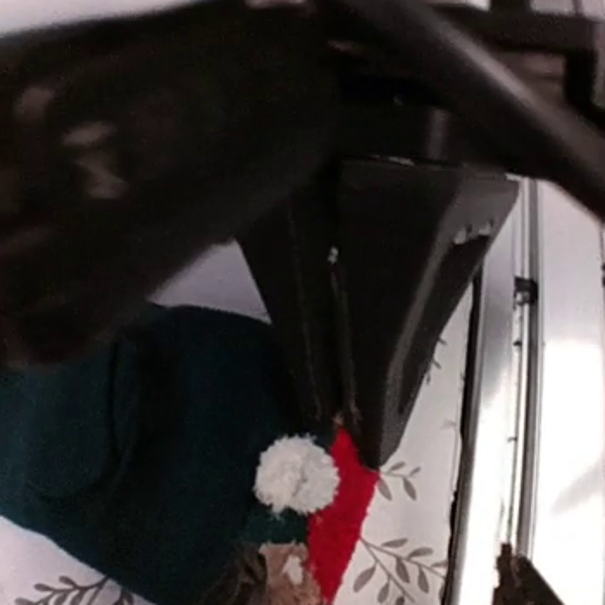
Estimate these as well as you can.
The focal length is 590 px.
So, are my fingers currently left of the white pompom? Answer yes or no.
no
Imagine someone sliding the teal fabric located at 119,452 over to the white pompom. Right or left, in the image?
right
